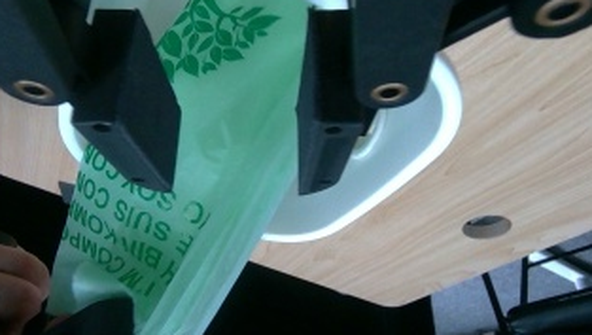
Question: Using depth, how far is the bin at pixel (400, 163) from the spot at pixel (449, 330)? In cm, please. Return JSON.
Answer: {"value_cm": 255.4}

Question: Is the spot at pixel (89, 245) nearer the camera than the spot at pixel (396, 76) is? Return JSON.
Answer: {"value": false}

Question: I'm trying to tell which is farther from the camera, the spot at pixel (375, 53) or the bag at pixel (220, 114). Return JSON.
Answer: {"value": "bag at pixel (220, 114)"}

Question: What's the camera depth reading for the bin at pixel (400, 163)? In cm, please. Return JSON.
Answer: {"value_cm": 15.9}

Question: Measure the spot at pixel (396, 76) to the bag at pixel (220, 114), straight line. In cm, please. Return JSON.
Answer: {"value_cm": 8.3}

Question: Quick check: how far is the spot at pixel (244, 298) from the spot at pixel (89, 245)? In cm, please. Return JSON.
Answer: {"value_cm": 132.7}

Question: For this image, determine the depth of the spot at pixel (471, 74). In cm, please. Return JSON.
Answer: {"value_cm": 30.9}

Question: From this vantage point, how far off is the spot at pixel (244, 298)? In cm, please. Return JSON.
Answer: {"value_cm": 139.8}

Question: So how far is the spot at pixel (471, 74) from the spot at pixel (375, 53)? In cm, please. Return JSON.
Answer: {"value_cm": 27.6}

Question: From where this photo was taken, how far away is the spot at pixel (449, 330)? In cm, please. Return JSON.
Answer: {"value_cm": 238.4}

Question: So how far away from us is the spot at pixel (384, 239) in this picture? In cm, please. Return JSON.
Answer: {"value_cm": 50.1}

